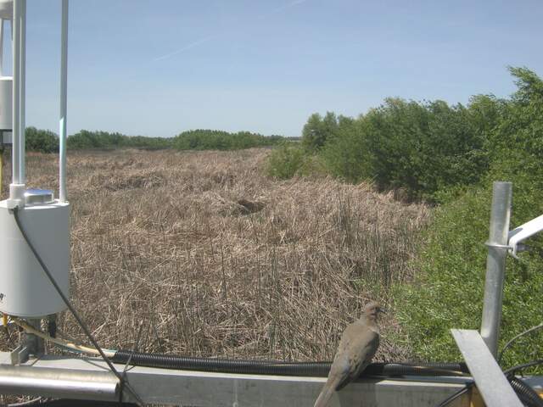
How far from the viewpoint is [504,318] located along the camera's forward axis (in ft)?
9.82

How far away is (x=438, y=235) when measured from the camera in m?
5.14

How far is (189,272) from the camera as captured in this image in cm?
538

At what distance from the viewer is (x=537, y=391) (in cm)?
196

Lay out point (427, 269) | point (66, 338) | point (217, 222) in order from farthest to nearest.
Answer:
point (217, 222)
point (427, 269)
point (66, 338)

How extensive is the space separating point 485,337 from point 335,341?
94.9 inches

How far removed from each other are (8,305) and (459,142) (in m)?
10.5

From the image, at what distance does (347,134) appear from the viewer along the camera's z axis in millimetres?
15508

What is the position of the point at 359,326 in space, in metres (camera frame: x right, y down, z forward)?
(0.45, 0.62, 2.54)

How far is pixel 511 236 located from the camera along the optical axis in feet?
6.04

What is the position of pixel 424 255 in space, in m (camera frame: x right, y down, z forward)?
(1.53, 0.52, 4.98)

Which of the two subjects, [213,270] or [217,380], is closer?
[217,380]

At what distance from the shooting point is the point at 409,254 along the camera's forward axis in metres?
6.15

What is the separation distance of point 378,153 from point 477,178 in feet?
10.9

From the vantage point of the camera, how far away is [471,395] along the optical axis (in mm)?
1984

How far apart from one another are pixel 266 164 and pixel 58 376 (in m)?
16.5

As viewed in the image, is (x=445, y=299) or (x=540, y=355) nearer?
(x=540, y=355)

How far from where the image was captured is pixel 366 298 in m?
5.22

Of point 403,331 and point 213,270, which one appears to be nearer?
point 403,331

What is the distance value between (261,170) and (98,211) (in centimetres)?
965

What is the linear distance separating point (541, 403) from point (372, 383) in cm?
64

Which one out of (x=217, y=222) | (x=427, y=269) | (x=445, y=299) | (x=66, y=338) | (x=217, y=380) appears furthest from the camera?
(x=217, y=222)

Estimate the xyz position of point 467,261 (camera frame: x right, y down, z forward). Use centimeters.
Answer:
(155, 46, 396)
